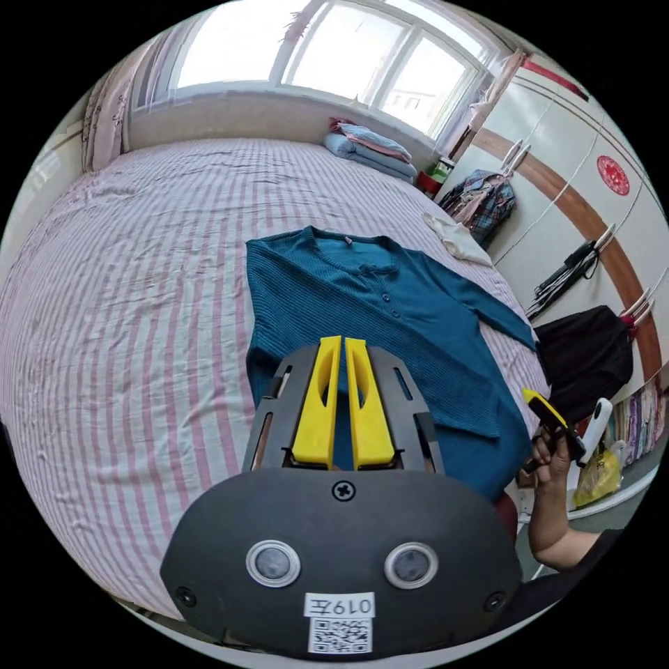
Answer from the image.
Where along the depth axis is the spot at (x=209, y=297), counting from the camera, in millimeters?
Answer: 351 millimeters.
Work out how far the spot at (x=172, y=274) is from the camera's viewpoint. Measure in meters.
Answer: 0.340 meters or so.
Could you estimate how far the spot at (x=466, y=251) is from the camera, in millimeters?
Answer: Around 868 millimeters.
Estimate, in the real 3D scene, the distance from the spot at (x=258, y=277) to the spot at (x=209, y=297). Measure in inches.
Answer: Looks like 4.4 inches.
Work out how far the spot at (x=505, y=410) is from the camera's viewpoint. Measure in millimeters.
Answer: The spot at (x=505, y=410) sits about 432 millimeters away.
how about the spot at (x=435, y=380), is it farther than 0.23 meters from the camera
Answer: yes
